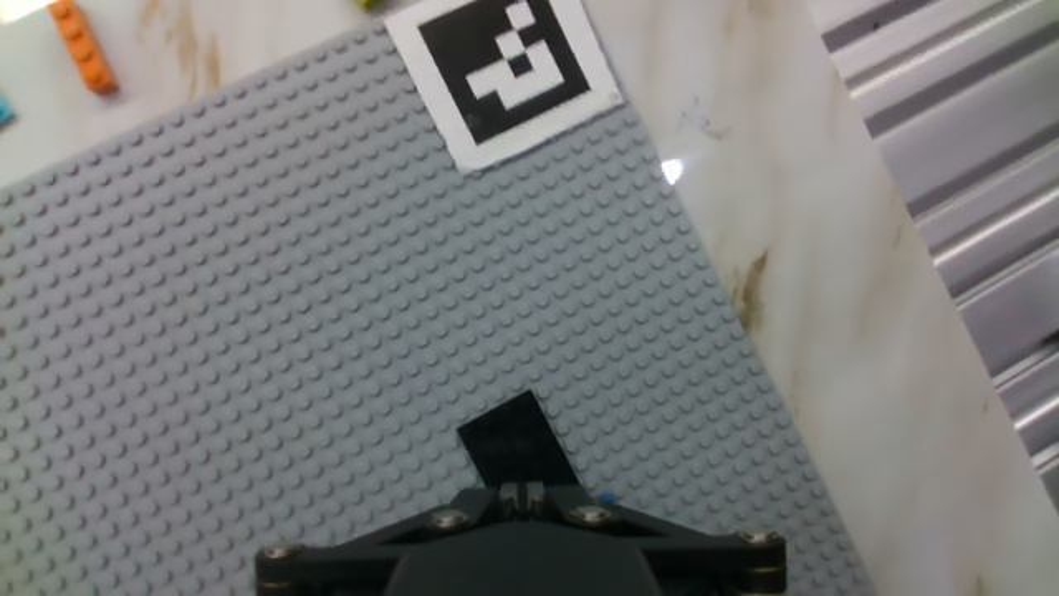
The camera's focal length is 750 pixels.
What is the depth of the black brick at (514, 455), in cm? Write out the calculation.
Real size ≈ 3.2 cm
Opposite edges: (480, 474), (555, 435)
Size in the image = √((555 - 480)² + (474 - 435)²) = 85 px
Depth = focal length · real size / size in the image = 750 · 3.2 / 85 = 28.2 cm
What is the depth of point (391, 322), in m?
0.281
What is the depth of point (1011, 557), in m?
0.319
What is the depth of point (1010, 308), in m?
0.322
